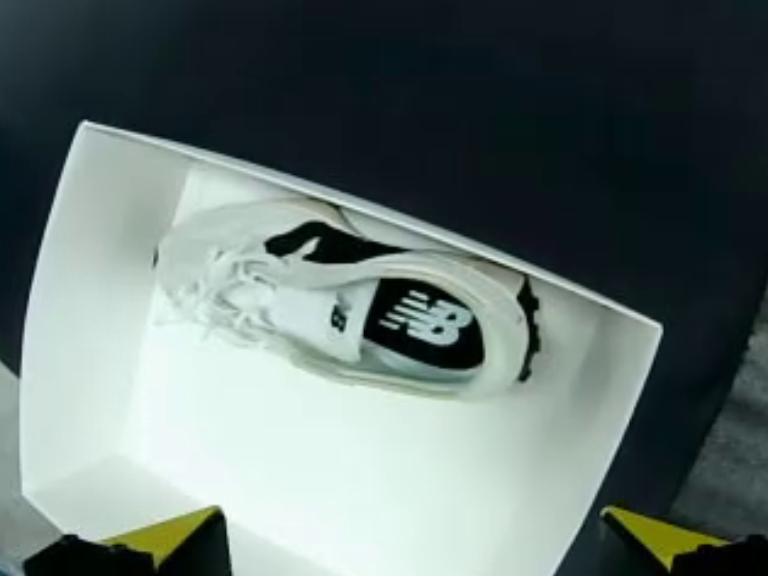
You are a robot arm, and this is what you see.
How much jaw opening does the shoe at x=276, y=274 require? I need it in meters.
roughly 0.088 m
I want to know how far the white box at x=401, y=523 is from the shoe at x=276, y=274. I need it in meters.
roughly 0.225 m
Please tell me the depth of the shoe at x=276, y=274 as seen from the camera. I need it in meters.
roughly 0.315 m
